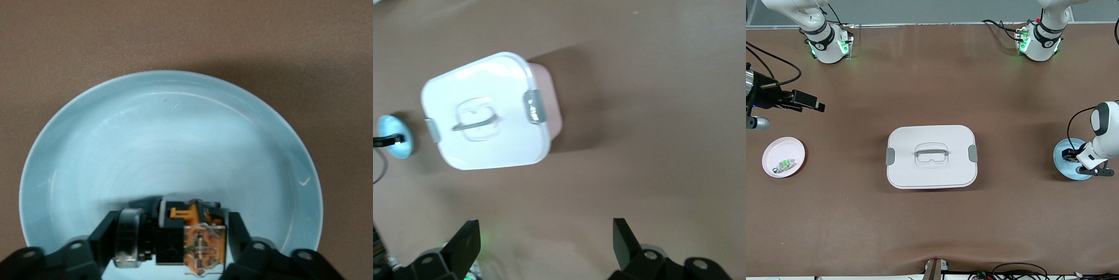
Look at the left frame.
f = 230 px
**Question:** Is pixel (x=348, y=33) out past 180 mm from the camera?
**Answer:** no

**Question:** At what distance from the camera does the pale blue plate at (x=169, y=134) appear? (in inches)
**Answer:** ~5.6 in

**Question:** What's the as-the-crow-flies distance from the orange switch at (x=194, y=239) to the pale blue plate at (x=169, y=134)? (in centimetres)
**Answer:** ~6.4 cm

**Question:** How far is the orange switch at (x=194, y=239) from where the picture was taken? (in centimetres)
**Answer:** ~13.0 cm

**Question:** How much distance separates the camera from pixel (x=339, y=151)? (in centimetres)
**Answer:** ~14.6 cm

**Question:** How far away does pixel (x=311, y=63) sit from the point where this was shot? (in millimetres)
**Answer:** ~134 mm

